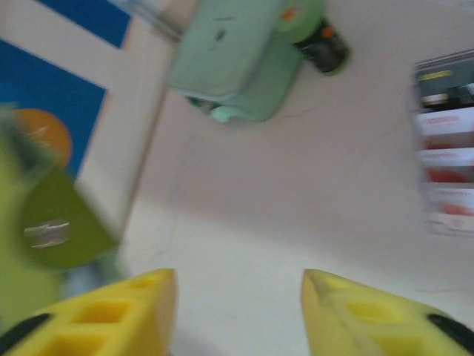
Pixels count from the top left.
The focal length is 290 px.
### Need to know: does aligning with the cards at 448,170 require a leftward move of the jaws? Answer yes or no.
no

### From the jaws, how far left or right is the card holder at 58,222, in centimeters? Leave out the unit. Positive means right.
-7.0

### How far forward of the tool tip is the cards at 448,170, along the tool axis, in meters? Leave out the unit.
0.146

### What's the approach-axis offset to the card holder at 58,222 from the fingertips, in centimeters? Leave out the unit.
2.3

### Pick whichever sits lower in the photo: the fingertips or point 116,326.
point 116,326

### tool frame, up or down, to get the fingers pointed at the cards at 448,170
down

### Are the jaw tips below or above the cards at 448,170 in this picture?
below

